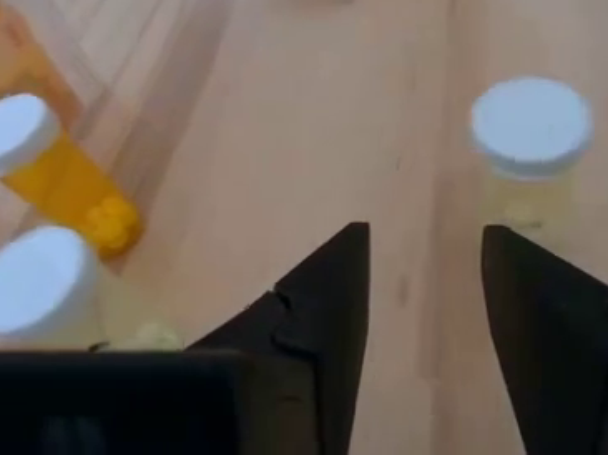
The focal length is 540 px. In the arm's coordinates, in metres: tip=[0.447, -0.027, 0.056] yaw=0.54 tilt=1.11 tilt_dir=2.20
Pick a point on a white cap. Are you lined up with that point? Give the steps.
White cap: at (532, 117)
Where the gripper would land if it went straight down: (456, 367)
Offset right in the picture: about 0.024 m
Offset up in the picture: about 0.030 m
Picture right, in the arm's axes = (cos(yaw), sin(yaw)) = (cos(0.54), sin(0.54)) = (0.858, 0.514)
Picture up, in the arm's axes = (-sin(yaw), cos(yaw)) = (-0.514, 0.858)
Move = offset right * picture right + offset up * picture up = 0.024 * (0.858, 0.514) + 0.030 * (-0.514, 0.858) = (0.005, 0.038) m
New position = tip + move = (0.447, -0.027) + (0.005, 0.038) = (0.452, 0.011) m
Length of the move = sqrt(0.005^2 + 0.038^2) = 0.038 m
Lined up (within 0.02 m)? 0.038 >= 0.02, so no
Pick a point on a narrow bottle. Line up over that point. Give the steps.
Narrow bottle: at (52, 303)
Where the gripper would land if it went straight down: (456, 367)
Offset right in the picture: about -0.082 m
Offset up in the picture: about -0.005 m, after correcting for the viewing angle (in raw pixels, the point is above the landing spot)
Picture right, in the arm's axes = (cos(yaw), sin(yaw)) = (cos(0.54), sin(0.54)) = (0.858, 0.514)
Picture up, in the arm's axes = (-sin(yaw), cos(yaw)) = (-0.514, 0.858)
Move = offset right * picture right + offset up * picture up = -0.082 * (0.858, 0.514) + (-0.005) * (-0.514, 0.858) = (-0.068, -0.046) m
New position = tip + move = (0.447, -0.027) + (-0.068, -0.046) = (0.379, -0.073) m
Length of the move = sqrt((-0.068)^2 + (-0.046)^2) = 0.082 m
Already lined up (within 0.02 m)? 0.082 >= 0.02, so no
